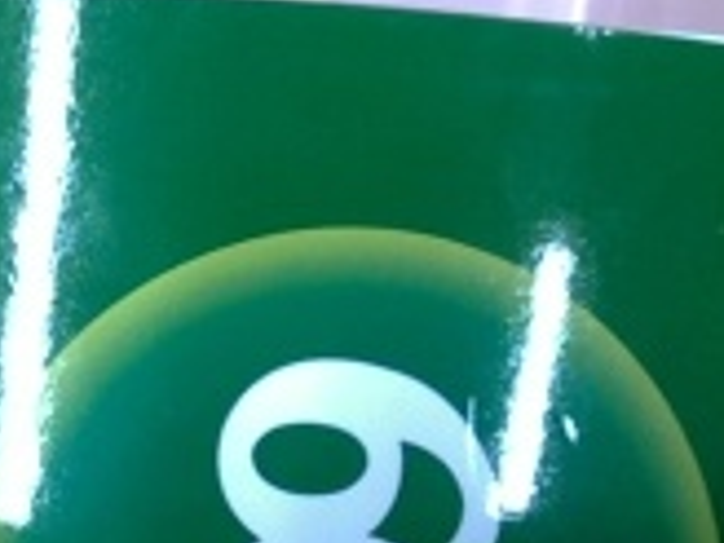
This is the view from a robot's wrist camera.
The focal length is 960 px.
- What's the distance from my viewpoint to the green box at pixel column 346, row 430 (inches)? Tell me briefly.
- 2.8 in from the camera.
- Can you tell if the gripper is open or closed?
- No, the gripper isn't visible in this photo, so I can't tell.
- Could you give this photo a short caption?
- Close-up of a glossy green printed surface
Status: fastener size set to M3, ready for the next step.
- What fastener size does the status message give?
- M3
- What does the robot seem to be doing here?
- It seems to be viewing a glossy green printed surface up close, but no clear task can be made out.
- What's the depth of point column 209, row 311 in this frame (inches)? Tell me briefly.
- Close to 2.7 in.
